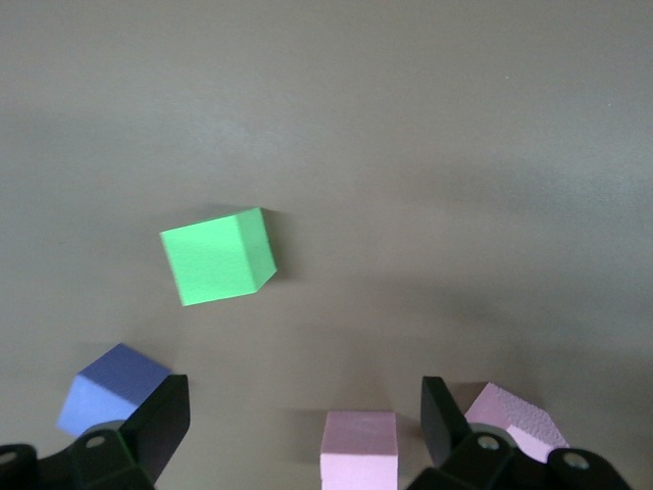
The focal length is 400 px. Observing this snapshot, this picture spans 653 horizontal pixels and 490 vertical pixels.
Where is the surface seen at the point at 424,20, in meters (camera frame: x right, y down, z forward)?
(0.073, -0.174, 0.299)

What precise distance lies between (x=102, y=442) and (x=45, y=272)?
35.4 centimetres

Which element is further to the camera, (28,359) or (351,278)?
(28,359)

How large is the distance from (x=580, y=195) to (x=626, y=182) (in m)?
0.035

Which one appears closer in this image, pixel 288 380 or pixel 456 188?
pixel 456 188

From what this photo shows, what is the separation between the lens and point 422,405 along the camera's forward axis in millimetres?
147

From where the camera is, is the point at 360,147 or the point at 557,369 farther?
the point at 557,369

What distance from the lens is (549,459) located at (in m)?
0.098

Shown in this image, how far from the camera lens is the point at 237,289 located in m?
0.296

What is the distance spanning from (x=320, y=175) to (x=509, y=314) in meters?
0.201

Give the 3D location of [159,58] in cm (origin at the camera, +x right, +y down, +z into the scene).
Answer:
(-14.2, -15.9, 32.7)

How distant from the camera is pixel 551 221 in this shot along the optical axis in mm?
319

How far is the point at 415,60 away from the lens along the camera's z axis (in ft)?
1.003

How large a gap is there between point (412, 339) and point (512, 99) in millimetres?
214

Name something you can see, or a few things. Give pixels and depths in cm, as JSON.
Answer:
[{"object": "green foam cube", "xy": [218, 256], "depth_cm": 29.2}]

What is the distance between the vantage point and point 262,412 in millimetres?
387

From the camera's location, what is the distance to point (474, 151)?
31.5 cm

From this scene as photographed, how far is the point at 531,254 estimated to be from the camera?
1.072 ft
